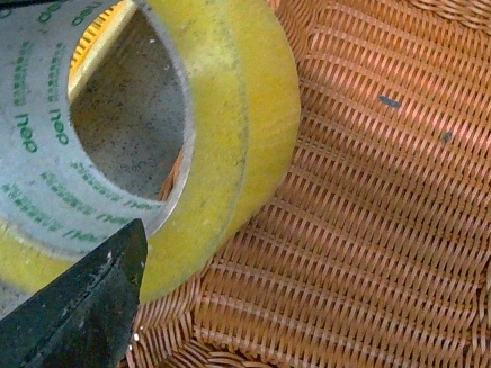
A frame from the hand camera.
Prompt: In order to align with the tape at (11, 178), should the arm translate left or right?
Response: left

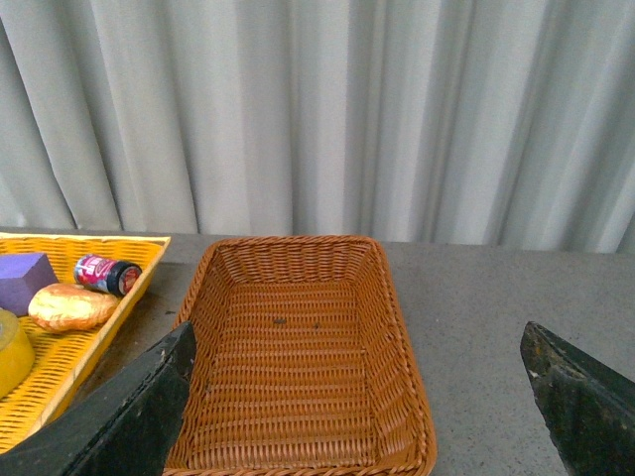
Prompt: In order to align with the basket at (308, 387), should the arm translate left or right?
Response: left

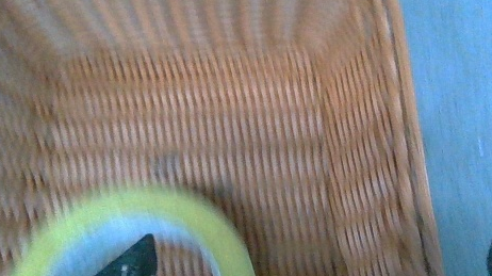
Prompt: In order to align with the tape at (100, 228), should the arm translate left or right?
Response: left

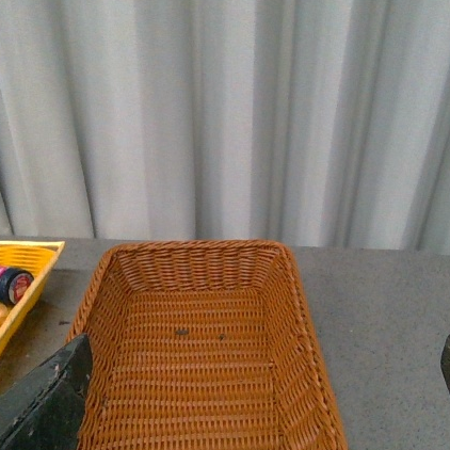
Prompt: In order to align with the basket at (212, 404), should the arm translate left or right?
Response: left

